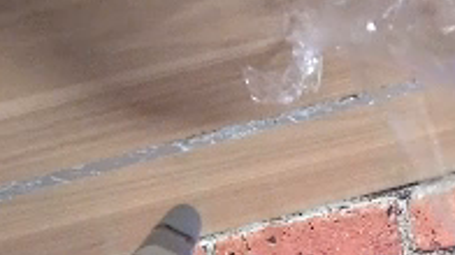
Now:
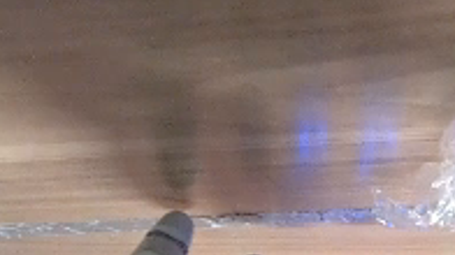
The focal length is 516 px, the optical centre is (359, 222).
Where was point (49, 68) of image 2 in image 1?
[61, 19]
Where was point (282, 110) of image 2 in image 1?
[239, 23]
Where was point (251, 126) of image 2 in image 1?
[215, 42]
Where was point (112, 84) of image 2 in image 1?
[108, 25]
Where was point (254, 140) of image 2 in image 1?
[217, 55]
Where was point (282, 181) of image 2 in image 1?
[240, 92]
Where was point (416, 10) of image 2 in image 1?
out of view
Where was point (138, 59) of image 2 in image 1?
out of view
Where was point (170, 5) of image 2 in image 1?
out of view
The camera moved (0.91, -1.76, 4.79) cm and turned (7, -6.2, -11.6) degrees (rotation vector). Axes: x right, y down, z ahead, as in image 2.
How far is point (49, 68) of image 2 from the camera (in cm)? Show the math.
In image 1: (61, 19)
Lens distortion: small, but non-square pixels can throw off triangulation
Estimated depth ~ 10.9 cm
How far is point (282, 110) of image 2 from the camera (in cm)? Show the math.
In image 1: (239, 23)
Lens distortion: small, but non-square pixels can throw off triangulation
Estimated depth ~ 12.7 cm
